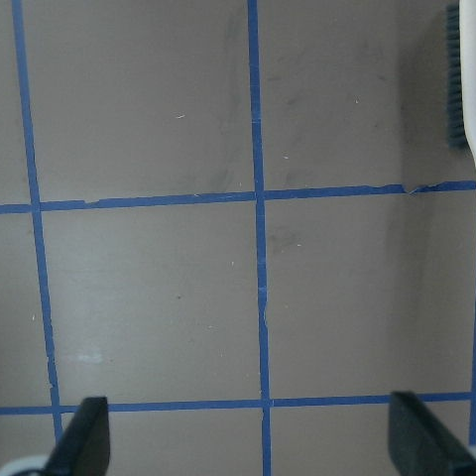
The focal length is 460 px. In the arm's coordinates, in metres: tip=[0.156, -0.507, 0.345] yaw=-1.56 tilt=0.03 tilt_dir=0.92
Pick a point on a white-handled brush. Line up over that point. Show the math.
White-handled brush: at (475, 25)
Where the gripper would land: (233, 265)
Gap right in the image ≈ 0.219 m
Gap up in the image ≈ 0.221 m
Image right, in the arm's axes = (cos(yaw), sin(yaw)) = (cos(-1.56), sin(-1.56)) = (0.011, -1.000)
Image up, in the arm's axes = (-sin(yaw), cos(yaw)) = (1.000, 0.011)
Move = gap right · image right + gap up · image up = 0.219 · (0.011, -1.000) + 0.221 · (1.000, 0.011) = (0.223, -0.217) m
Goal = tip + move = (0.156, -0.507) + (0.223, -0.217) = (0.379, -0.724) m
Length of the move = √(0.223² + (-0.217)²) = 0.311 m
Lined up already (within 0.02 m)? 0.311 ≥ 0.02, so no
